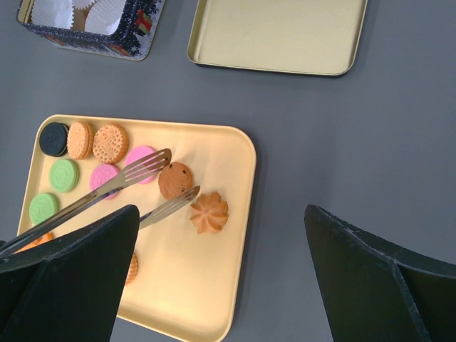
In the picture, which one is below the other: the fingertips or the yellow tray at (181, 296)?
The yellow tray at (181, 296)
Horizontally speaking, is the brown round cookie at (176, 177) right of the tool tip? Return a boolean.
False
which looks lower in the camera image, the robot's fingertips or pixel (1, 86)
The robot's fingertips
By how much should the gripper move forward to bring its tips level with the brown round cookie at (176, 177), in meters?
0.112 meters
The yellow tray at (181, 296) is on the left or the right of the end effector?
Left
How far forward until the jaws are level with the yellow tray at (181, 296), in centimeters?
1.0 centimeters
